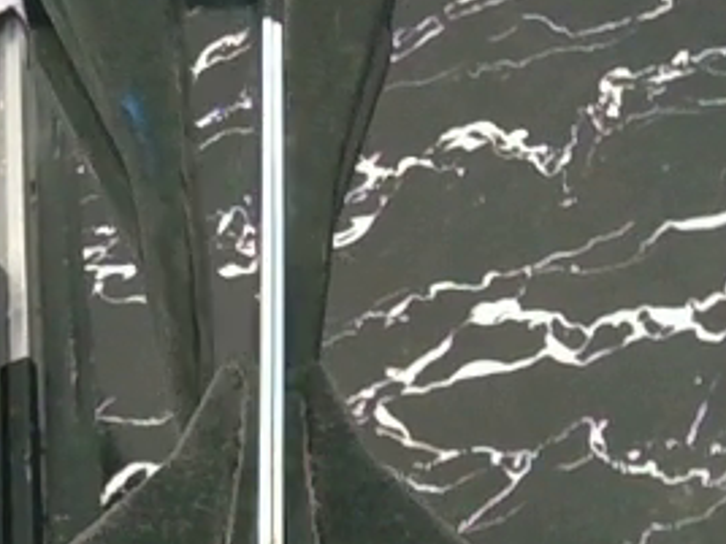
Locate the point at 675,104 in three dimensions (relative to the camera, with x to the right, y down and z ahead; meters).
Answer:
(0.141, -0.077, 0.541)

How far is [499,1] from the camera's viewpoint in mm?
623

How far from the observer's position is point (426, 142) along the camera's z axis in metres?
0.58

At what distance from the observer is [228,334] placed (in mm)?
536

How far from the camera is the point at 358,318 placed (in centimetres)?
52.0

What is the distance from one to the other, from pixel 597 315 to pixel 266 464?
391 mm

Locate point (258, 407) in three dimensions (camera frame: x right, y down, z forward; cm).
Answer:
(-1.1, 1.4, 12.6)

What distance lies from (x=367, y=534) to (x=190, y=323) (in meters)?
0.07

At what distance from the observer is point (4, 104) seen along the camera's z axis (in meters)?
0.71

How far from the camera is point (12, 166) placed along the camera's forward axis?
67.0 cm

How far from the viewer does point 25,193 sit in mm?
650

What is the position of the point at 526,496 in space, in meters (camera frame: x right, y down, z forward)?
(0.060, 0.083, 0.444)

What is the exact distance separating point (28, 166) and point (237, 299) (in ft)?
0.63

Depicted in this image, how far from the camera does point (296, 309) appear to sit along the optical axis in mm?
159

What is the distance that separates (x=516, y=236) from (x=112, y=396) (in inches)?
7.75

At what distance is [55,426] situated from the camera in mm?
538

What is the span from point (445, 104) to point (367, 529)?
20.06 inches
